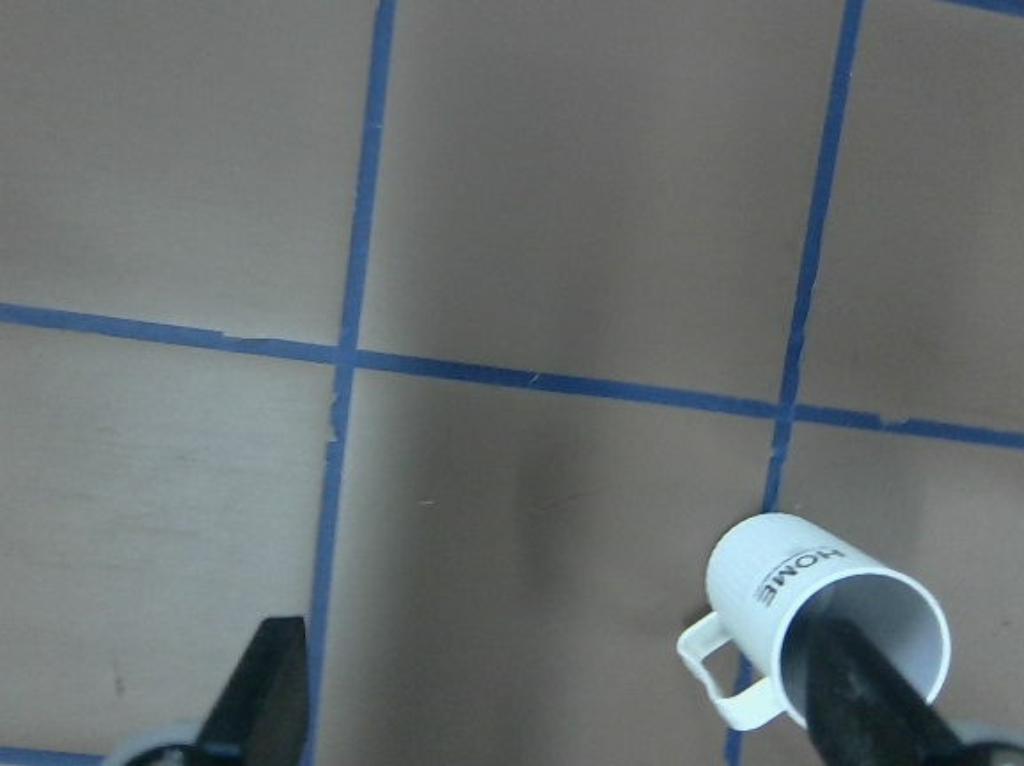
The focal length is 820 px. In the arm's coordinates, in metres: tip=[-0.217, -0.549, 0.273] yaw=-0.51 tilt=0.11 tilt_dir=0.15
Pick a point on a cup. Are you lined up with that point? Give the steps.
Cup: pixel (779, 571)
Where the gripper would land: (469, 428)
Gap right in the picture ≈ 0.143 m
Gap up in the picture ≈ -0.062 m
Picture right, in the arm's axes = (cos(yaw), sin(yaw)) = (cos(-0.51), sin(-0.51)) = (0.873, -0.488)
Picture up, in the arm's axes = (-sin(yaw), cos(yaw)) = (0.488, 0.873)
Move = gap right × picture right + gap up × picture up = 0.143 × (0.873, -0.488) + (-0.062) × (0.488, 0.873) = (0.095, -0.124) m
New position = tip + move = (-0.217, -0.549) + (0.095, -0.124) = (-0.122, -0.673) m
Distance to move = √(0.095² + (-0.124)²) = 0.156 m
Lined up (within 0.02 m)? 0.156 ≥ 0.02, so no
